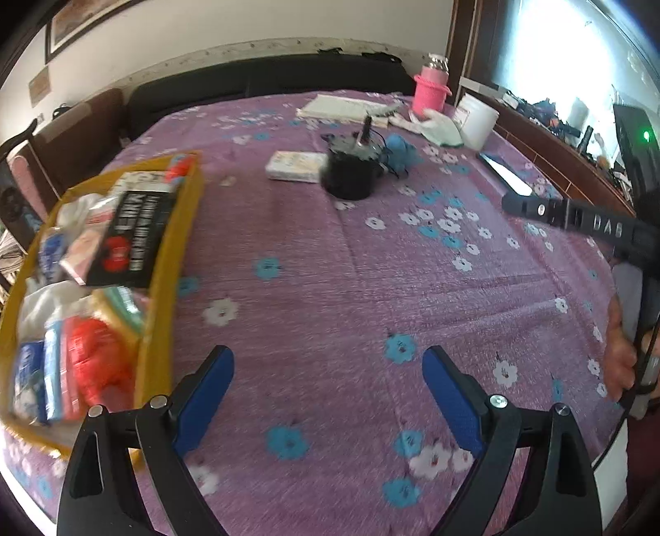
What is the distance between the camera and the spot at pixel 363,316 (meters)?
0.172 m
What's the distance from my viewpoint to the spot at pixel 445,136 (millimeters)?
378 mm
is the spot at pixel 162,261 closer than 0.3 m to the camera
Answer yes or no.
yes
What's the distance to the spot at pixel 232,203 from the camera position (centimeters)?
24.2 cm
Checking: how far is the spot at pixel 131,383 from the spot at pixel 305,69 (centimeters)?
158.0 cm
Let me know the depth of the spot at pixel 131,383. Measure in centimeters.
11.4 cm
